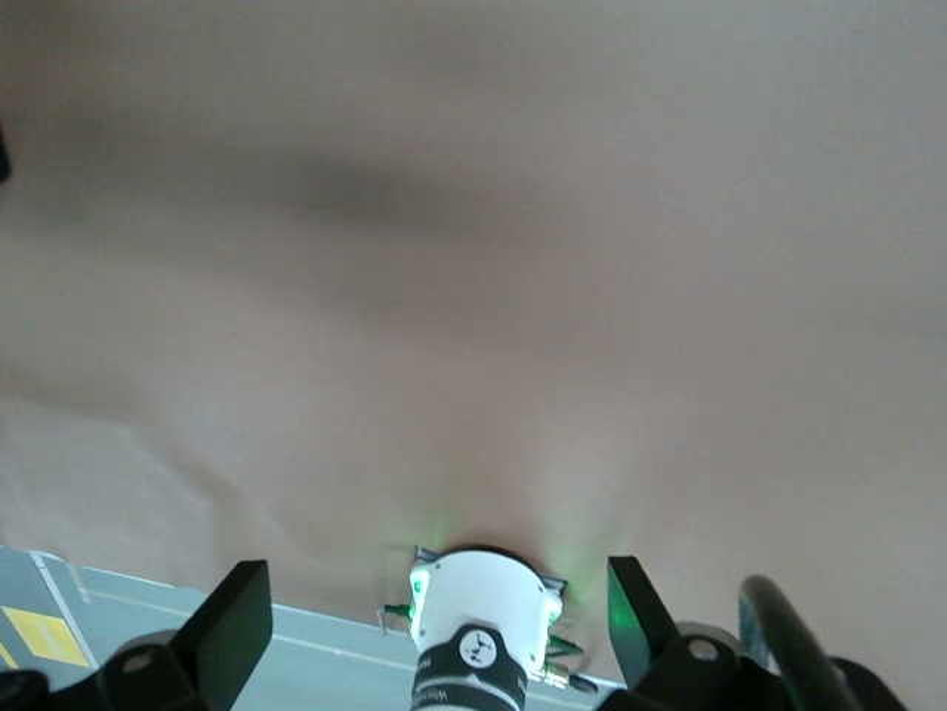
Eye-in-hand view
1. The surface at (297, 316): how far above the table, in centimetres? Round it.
0cm
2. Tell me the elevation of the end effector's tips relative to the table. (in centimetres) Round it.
33cm
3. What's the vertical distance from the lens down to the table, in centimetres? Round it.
42cm
